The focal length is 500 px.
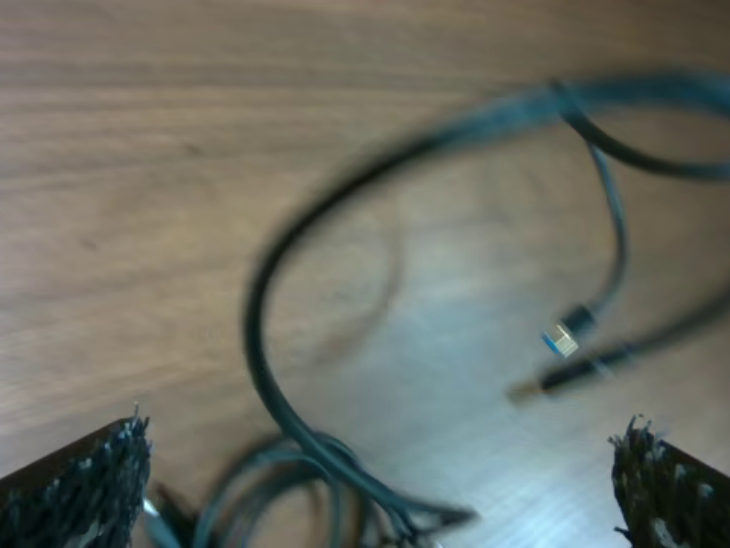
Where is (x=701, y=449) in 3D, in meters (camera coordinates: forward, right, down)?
(0.468, 0.334, 0.174)

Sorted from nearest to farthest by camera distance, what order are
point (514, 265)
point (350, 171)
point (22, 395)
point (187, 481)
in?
point (22, 395)
point (187, 481)
point (350, 171)
point (514, 265)

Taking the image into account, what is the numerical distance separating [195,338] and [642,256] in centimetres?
41.0

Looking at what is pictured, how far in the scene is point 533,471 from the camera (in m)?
0.36

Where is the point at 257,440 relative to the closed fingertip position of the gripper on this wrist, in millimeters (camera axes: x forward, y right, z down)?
(174, -61, 56)

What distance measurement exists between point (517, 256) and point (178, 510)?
0.28 meters

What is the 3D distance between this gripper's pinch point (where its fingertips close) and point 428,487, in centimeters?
24.6

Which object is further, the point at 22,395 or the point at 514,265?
the point at 514,265

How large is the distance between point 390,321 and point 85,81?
0.695 ft

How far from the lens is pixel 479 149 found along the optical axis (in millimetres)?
375

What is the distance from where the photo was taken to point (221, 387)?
264mm

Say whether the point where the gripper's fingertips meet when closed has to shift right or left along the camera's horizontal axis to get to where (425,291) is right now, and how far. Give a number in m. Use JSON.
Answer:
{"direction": "right", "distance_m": 0.037}

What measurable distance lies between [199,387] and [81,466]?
0.621 ft

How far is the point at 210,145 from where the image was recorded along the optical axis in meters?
0.28

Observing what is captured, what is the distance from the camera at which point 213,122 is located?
281 millimetres

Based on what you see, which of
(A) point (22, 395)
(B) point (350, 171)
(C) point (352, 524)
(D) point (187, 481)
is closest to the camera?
(A) point (22, 395)

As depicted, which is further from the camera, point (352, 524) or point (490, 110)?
point (490, 110)

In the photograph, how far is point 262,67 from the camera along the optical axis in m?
0.30

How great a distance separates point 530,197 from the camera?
1.298 feet

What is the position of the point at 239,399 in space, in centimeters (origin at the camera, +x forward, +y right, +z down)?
(26.7, -6.7, 6.7)

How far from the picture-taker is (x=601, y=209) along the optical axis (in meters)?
0.44

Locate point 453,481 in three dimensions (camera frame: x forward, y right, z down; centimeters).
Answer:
(32.5, 5.9, 13.8)

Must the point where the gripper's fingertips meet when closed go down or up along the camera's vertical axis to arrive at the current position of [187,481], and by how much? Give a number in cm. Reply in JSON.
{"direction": "down", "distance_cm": 7.0}

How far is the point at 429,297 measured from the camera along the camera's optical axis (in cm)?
33.5

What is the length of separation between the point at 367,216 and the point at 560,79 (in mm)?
250

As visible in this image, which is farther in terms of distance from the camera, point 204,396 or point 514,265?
point 514,265

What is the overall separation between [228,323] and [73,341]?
72mm
